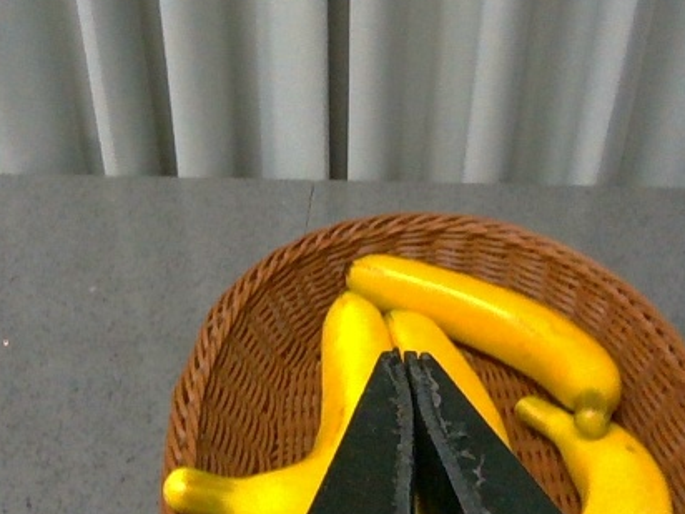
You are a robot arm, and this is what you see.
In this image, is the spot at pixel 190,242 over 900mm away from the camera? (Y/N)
N
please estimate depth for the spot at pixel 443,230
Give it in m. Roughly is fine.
0.45m
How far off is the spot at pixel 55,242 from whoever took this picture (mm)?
551mm
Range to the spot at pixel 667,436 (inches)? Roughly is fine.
13in
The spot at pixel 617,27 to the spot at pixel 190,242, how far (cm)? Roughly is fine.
42cm
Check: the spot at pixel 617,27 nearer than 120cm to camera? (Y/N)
Y
